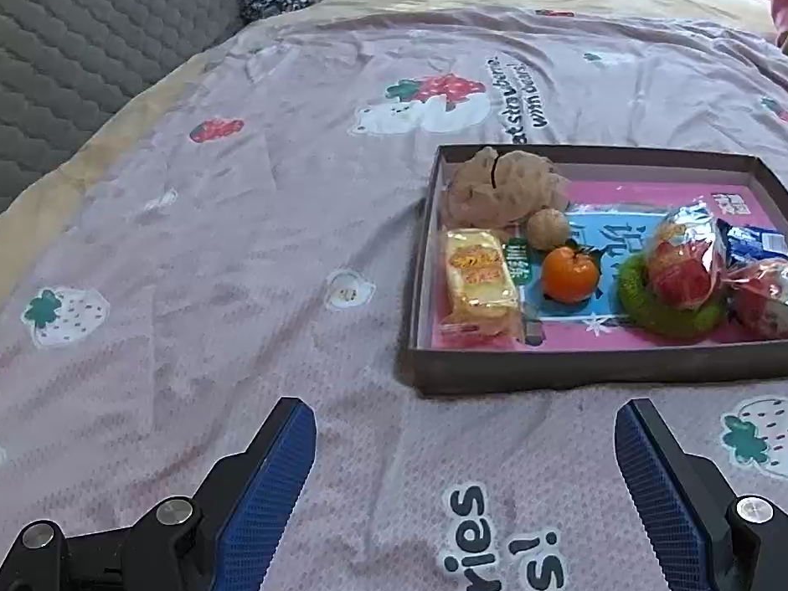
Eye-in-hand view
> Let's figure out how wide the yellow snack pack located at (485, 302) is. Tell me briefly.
The real width of the yellow snack pack located at (485, 302) is roughly 4 cm.
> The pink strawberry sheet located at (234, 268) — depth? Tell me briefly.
From the lens, the pink strawberry sheet located at (234, 268) is about 35 cm away.
